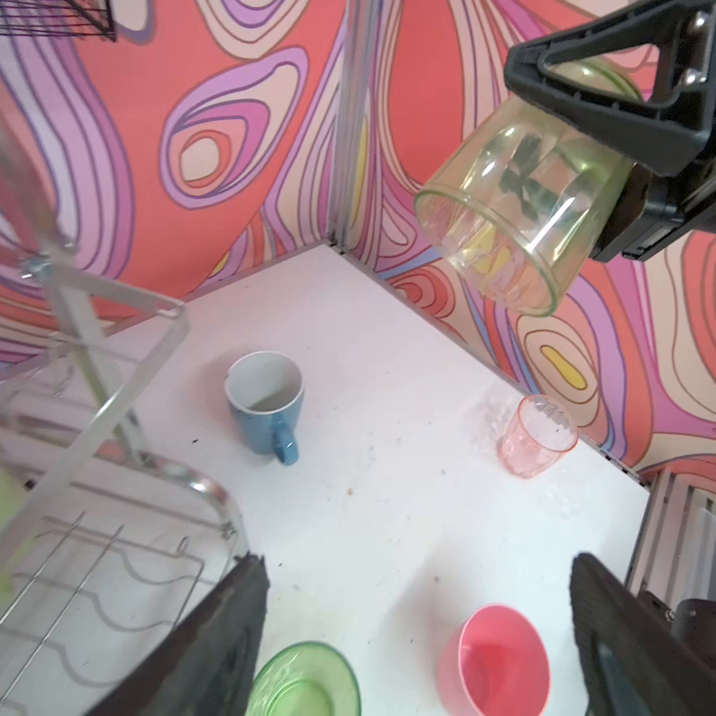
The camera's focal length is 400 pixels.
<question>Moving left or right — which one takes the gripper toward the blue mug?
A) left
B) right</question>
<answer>A)</answer>
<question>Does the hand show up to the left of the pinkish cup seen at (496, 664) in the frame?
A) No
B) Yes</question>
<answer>B)</answer>
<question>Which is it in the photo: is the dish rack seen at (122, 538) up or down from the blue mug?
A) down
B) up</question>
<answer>A)</answer>
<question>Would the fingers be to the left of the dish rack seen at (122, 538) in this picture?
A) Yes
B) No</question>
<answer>B)</answer>
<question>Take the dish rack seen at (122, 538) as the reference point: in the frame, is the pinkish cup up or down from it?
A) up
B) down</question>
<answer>B)</answer>
